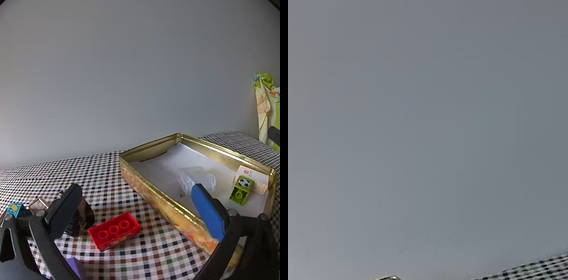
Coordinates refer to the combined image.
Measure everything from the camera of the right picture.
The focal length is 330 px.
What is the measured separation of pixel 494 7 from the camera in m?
0.42

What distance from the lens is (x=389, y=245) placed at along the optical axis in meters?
0.41

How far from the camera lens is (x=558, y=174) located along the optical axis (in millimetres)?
421

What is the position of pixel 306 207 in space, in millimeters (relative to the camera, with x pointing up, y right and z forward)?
(-79, -162, 408)

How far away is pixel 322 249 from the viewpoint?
406mm

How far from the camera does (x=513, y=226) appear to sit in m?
0.42

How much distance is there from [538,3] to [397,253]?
0.39 m

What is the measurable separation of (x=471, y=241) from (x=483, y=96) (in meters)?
0.19

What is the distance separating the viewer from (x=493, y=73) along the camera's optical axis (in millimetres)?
419

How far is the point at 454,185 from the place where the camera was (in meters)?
0.41

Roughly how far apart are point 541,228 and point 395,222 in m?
0.20

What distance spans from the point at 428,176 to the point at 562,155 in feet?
0.60

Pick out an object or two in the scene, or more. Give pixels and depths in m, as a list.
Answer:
- plain pale wall (461,78): 0.418 m

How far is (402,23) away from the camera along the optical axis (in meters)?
0.41

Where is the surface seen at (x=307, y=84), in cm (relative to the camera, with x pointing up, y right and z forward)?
(7.6, -15.9, 41.0)
